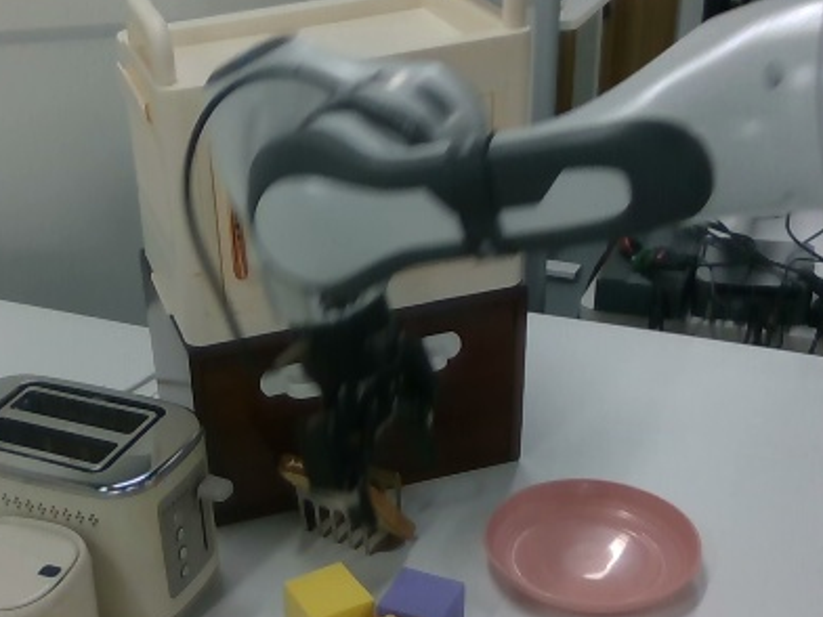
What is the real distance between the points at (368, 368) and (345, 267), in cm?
17.9
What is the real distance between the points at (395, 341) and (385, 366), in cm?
2.1
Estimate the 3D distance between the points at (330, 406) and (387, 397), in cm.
5.2
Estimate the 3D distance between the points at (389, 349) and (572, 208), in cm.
25.9
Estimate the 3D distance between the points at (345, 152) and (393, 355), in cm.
22.5
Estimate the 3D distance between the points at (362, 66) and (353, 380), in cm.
21.6
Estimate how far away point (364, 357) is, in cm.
88.5
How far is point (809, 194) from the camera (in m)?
0.630
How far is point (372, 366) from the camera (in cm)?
88.9
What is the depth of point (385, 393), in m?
0.938
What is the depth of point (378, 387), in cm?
93.2
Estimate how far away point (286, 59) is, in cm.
79.3
